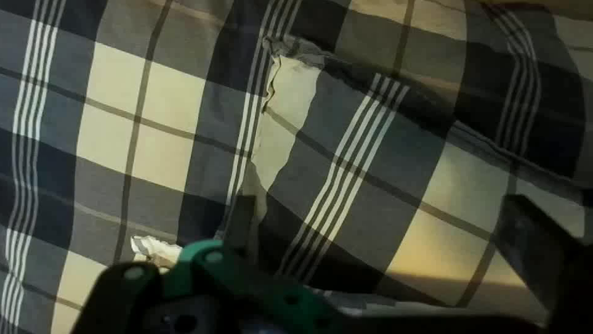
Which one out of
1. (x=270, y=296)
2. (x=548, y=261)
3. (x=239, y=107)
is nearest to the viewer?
(x=270, y=296)

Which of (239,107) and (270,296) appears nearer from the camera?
(270,296)

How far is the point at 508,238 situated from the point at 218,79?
1.404 feet

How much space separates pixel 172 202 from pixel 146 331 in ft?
1.651

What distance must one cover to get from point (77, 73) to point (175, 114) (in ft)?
0.489

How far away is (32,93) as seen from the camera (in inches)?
23.70

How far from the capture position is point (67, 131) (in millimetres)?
606

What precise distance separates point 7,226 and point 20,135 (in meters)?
0.148

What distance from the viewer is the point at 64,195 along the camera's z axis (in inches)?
24.99

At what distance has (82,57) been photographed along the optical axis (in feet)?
1.897

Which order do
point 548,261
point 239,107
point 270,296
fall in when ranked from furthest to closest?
1. point 239,107
2. point 548,261
3. point 270,296

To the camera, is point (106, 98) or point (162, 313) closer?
point (162, 313)

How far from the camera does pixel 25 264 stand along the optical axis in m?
0.676

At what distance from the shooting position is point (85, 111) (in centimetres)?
59.4

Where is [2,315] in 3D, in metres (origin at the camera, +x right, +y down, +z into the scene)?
(-0.455, 0.230, 0.707)

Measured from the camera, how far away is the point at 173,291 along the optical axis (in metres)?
0.112

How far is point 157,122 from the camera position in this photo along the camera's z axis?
0.567m

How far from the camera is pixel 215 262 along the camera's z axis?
0.112m

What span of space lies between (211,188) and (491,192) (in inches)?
13.05

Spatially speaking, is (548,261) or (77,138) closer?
(548,261)

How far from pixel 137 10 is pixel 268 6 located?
0.175 metres

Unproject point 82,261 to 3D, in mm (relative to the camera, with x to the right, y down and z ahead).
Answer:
(-306, 135, 652)

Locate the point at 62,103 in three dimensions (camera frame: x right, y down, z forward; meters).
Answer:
(-0.311, -0.085, 0.599)
